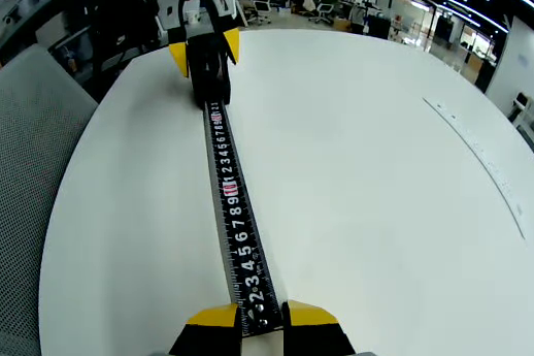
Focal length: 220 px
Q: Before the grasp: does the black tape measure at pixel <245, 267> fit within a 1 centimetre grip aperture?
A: No.
